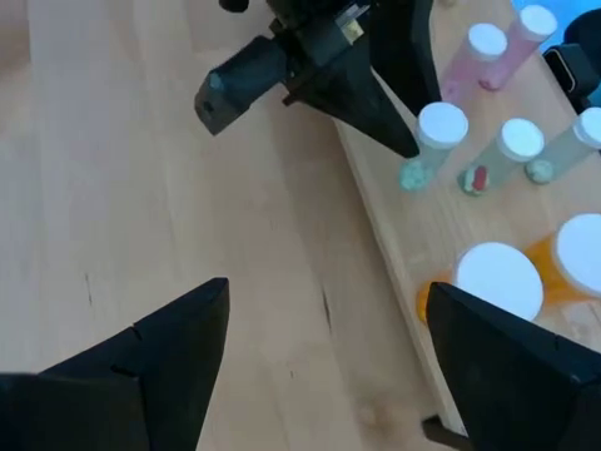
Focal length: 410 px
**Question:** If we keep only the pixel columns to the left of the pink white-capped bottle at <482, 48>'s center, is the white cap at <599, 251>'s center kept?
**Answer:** no

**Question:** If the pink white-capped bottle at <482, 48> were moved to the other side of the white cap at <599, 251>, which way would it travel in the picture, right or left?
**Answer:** right

